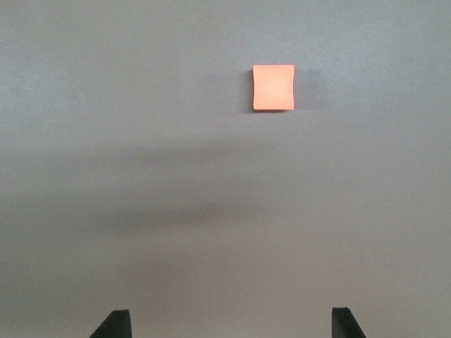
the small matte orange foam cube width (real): 6 cm.
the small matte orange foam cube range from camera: 50 cm.
